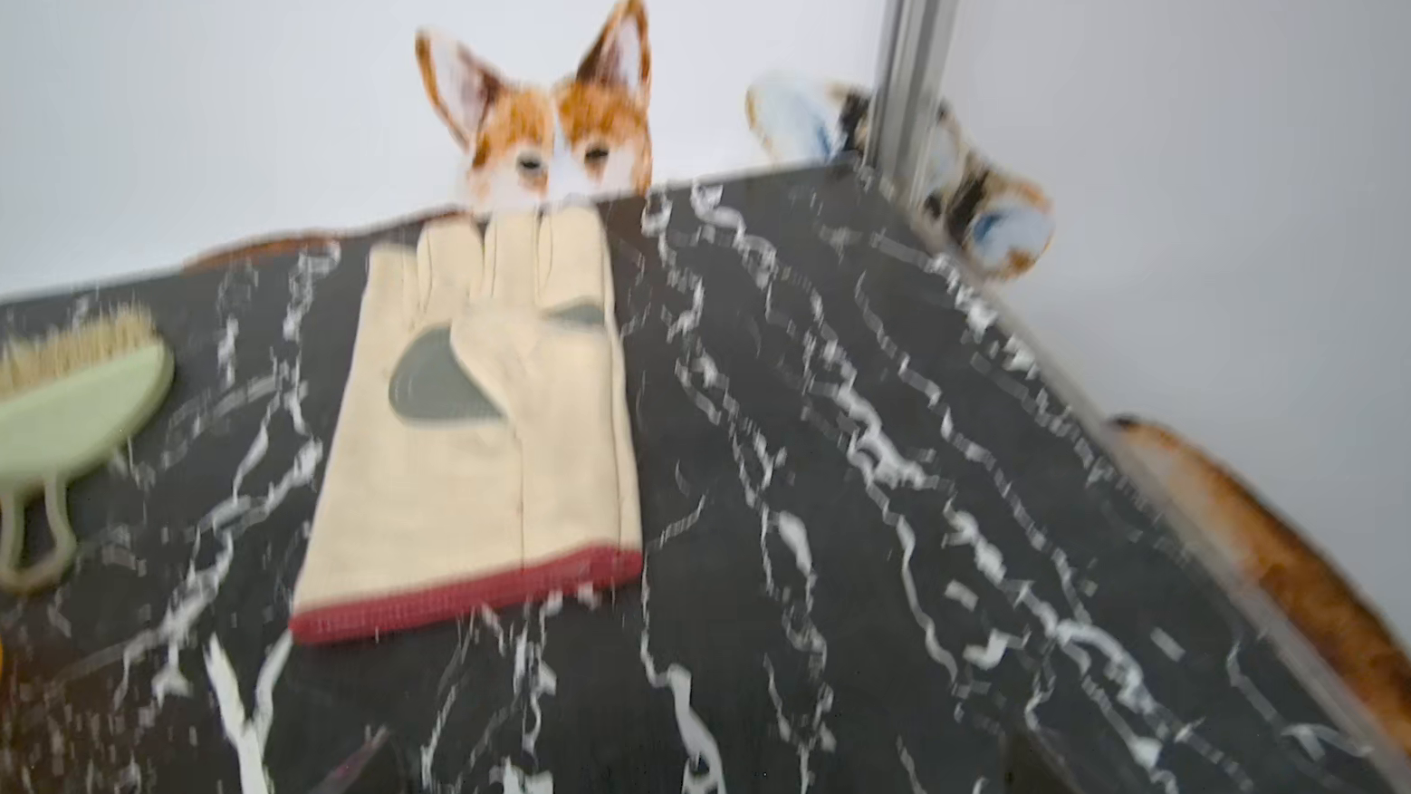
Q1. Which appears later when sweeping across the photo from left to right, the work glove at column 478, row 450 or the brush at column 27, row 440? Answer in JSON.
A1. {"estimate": "the work glove"}

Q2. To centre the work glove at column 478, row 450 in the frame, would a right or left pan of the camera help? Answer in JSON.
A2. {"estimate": "left"}

